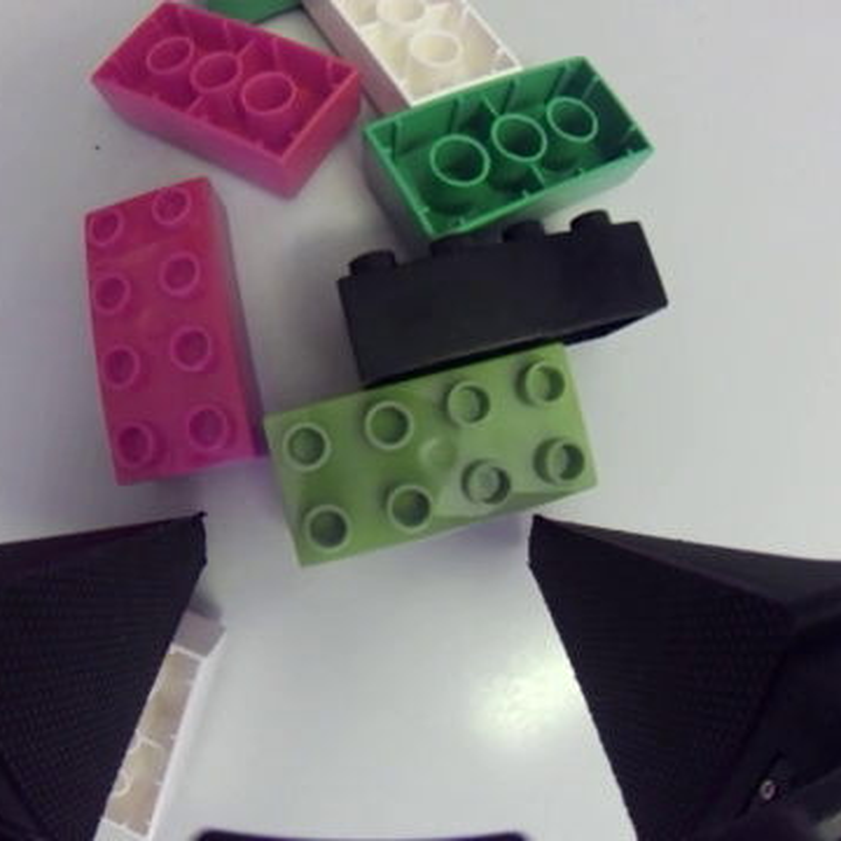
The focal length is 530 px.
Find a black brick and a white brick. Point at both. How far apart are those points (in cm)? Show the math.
Black brick: at (505, 297), depth ≈ 9.4 cm
White brick: at (167, 716), depth ≈ 9.3 cm
Offset in the image plane ≈ 11.1 cm
Depth offset = 9.4 - 9.3 = 0.1 cm
Straight-line distance = √(offset in the image plane² + depth offset²) = √(11.1² + 0.1²) = 11.1 cm
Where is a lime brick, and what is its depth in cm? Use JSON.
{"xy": [438, 459], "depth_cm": 10.1}
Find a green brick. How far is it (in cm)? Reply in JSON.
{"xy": [512, 143], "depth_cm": 11.2}
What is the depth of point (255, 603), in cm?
11.7
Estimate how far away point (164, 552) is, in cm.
9.1
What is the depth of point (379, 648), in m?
0.117
